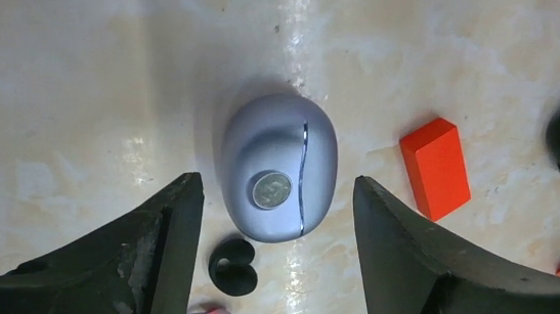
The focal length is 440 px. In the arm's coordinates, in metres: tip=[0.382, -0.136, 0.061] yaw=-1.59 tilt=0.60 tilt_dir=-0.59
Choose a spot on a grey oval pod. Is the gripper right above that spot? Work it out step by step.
Grey oval pod: at (277, 170)
Where the gripper would land: (257, 165)
Offset right in the picture ≈ 0.008 m
Offset up in the picture ≈ -0.004 m
Picture right, in the arm's axes = (cos(yaw), sin(yaw)) = (cos(-1.59), sin(-1.59)) = (-0.019, -1.000)
Picture up, in the arm's axes = (-sin(yaw), cos(yaw)) = (1.000, -0.019)
Move = offset right × picture right + offset up × picture up = 0.008 × (-0.019, -1.000) + (-0.004) × (1.000, -0.019) = (-0.004, -0.008) m
Goal = tip + move = (0.382, -0.136) + (-0.004, -0.008) = (0.378, -0.144) m
Distance to move = √((-0.004)² + (-0.008)²) = 0.009 m
Lined up (within 0.02 m)? 0.009 < 0.02, so yes
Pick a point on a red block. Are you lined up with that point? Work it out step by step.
Red block: at (431, 149)
Where the gripper would land: (257, 165)
Offset right in the picture ≈ 0.092 m
Offset up in the picture ≈ -0.014 m (measured parallel to the ground, though from here the point appears above the landing spot)
Picture right, in the arm's axes = (cos(yaw), sin(yaw)) = (cos(-1.59), sin(-1.59)) = (-0.019, -1.000)
Picture up, in the arm's axes = (-sin(yaw), cos(yaw)) = (1.000, -0.019)
Move = offset right × picture right + offset up × picture up = 0.092 × (-0.019, -1.000) + (-0.014) × (1.000, -0.019) = (-0.016, -0.092) m
Goal = tip + move = (0.382, -0.136) + (-0.016, -0.092) = (0.366, -0.228) m
Distance to move = √((-0.016)² + (-0.092)²) = 0.093 m
Lined up (within 0.02 m)? 0.093 ≥ 0.02, so no
